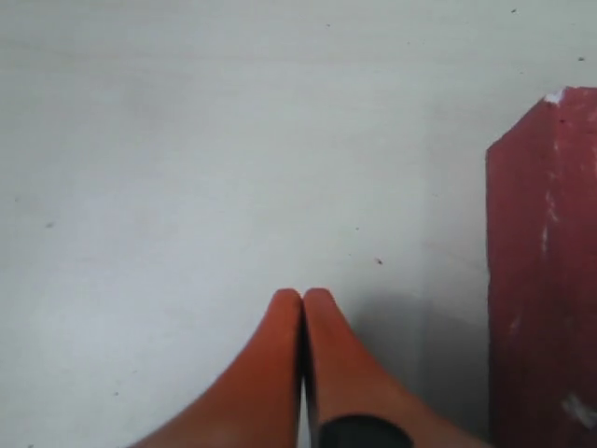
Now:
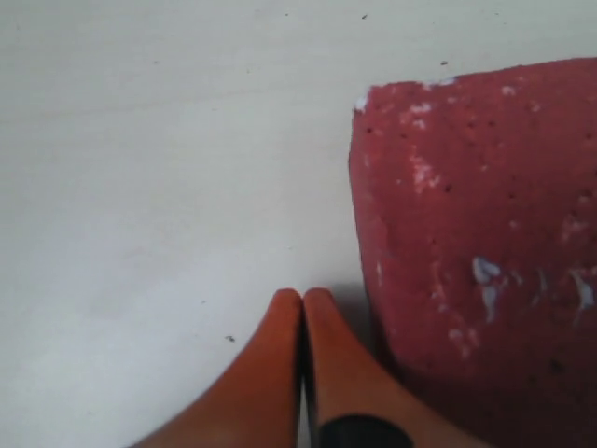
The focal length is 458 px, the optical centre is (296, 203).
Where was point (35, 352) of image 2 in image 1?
[217, 251]
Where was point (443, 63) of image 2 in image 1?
[582, 56]
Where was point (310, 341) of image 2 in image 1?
on the gripper
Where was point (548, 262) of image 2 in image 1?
out of view
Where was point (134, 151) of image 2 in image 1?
[307, 97]
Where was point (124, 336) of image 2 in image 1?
[292, 248]
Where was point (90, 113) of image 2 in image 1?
[270, 60]
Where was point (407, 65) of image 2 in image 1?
[551, 54]
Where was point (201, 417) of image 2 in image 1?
on the gripper
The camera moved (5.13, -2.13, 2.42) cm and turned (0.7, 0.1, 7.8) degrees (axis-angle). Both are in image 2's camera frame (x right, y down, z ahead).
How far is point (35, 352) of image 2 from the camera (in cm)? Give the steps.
Same point in image 1: (217, 251)
Lens distortion: small
Without the rotation = (217, 251) rotated by (-0.7, -0.1, -7.8) degrees = (224, 267)
Shift in x = 224 - 35 = 189 px
Pixels from centre = 224 - 296 = -72 px
Depth = (focal length × move right - pixels from centre × move ahead) / shift = (458 × 5.13 - (-72) × 2.42) / 189 = (2349.54 - (-174.24)) / 189 = 2523.78 / 189 = 13.4 cm
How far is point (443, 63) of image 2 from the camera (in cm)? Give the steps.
Same point in image 1: (582, 56)
Lens distortion: small
Without the rotation = (582, 56) rotated by (-0.7, -0.1, -7.8) degrees = (558, 25)
Shift in x = 558 - 443 = 115 px
Pixels from centre = 558 - 296 = 262 px
Depth = (focal length × move right - pixels from centre × move ahead) / shift = (458 × 5.13 - 262 × 2.42) / 115 = (2349.54 - 634.04) / 115 = 1715.5 / 115 = 14.9 cm
